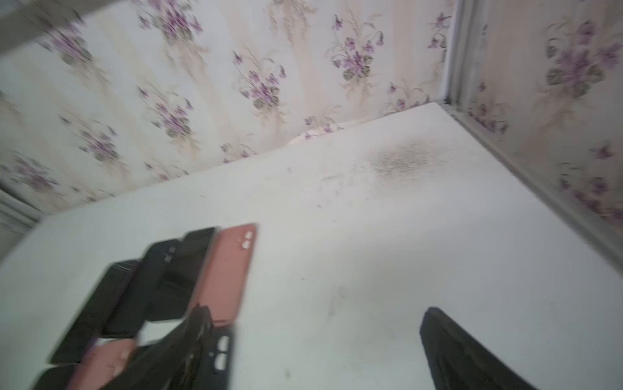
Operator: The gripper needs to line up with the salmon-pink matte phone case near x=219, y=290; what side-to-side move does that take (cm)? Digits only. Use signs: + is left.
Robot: +14.1
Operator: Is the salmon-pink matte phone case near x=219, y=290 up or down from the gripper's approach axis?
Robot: down
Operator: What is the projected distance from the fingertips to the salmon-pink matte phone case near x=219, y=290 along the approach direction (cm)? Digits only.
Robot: 17.1
